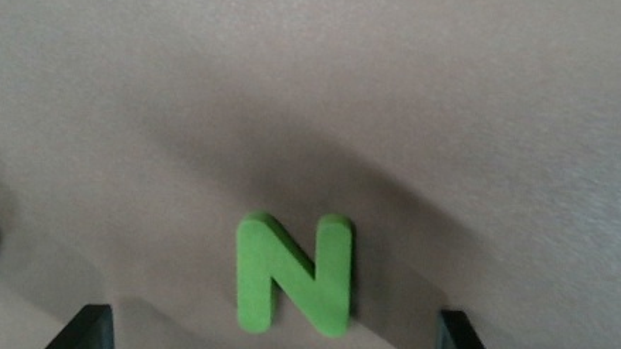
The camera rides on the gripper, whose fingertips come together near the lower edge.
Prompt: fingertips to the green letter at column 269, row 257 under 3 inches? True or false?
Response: true

